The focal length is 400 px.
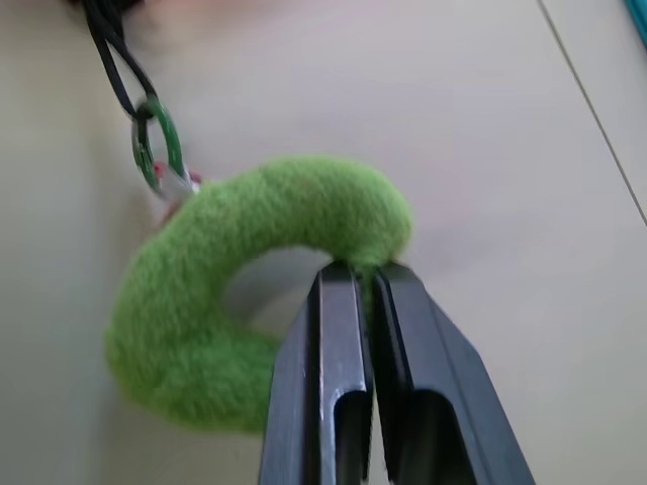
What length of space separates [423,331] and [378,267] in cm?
2.4

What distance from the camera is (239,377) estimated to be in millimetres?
80

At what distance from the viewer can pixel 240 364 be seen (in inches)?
3.21

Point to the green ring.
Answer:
[193, 332]

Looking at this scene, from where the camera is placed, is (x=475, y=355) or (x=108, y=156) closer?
(x=475, y=355)

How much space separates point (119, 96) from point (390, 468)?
11.3 centimetres

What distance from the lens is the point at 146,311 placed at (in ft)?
0.254

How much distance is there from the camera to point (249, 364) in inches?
3.23

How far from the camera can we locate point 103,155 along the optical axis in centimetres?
10.8

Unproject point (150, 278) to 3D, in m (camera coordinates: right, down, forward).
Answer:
(-0.033, 0.007, 0.079)

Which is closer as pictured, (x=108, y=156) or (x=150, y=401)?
(x=150, y=401)

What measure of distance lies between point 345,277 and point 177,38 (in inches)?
3.80

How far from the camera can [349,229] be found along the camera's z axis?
91 millimetres

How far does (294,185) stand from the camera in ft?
0.292

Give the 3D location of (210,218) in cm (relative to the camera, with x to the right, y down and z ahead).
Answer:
(-2.2, -0.5, 8.2)

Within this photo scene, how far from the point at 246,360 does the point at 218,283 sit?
1.7 cm

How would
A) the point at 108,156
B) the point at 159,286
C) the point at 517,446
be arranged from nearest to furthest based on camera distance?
the point at 517,446, the point at 159,286, the point at 108,156

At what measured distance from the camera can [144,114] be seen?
0.355 ft
